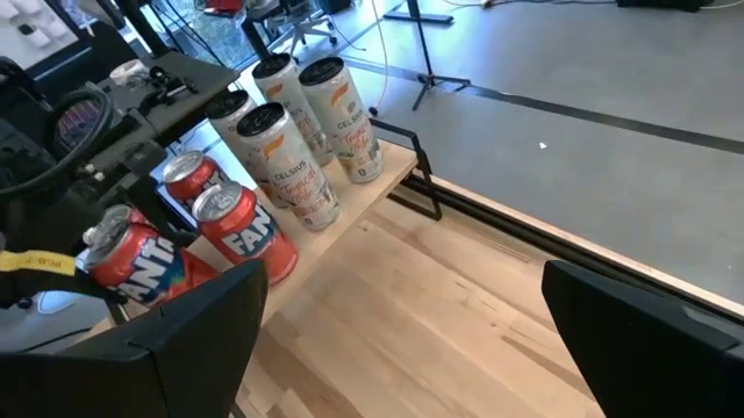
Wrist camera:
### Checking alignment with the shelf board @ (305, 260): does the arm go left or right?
left

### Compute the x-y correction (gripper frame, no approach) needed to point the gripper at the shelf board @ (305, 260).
3.9 inches left, then 6.3 inches down

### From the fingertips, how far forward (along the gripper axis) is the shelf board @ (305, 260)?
12.0 inches

